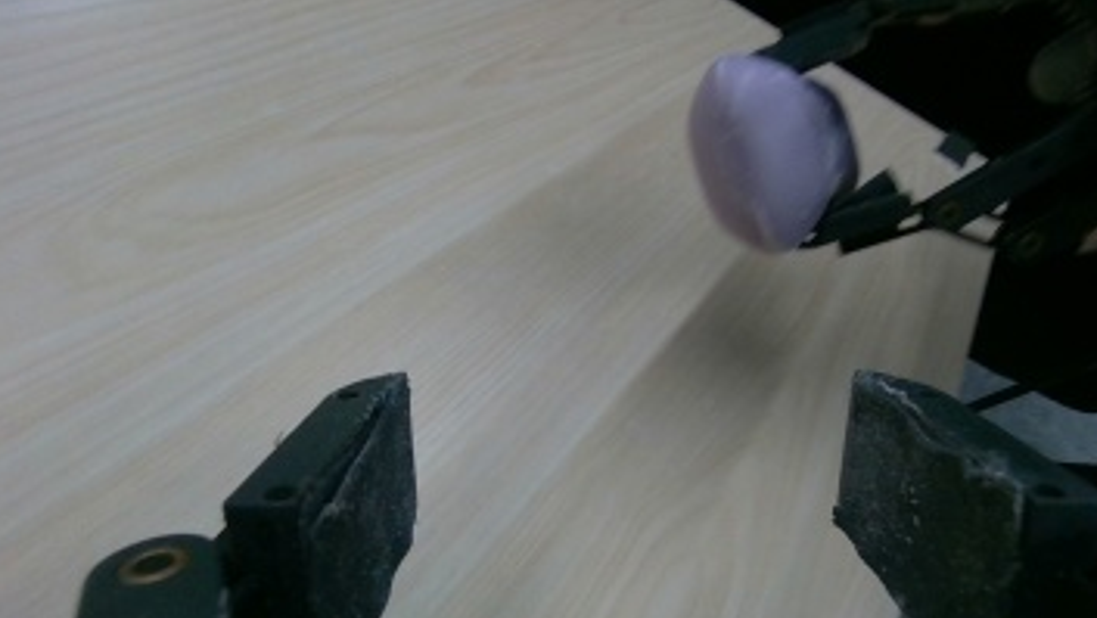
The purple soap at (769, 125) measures 1.8 inches across.
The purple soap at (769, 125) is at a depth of 6.6 inches.
